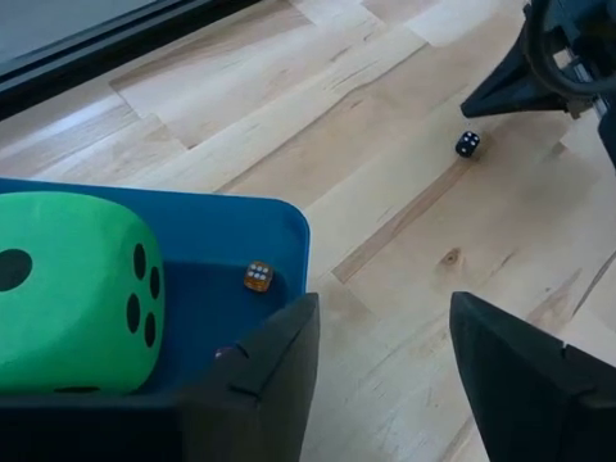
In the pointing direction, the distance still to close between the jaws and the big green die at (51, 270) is 4.9 centimeters.
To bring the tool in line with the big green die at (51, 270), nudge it left.
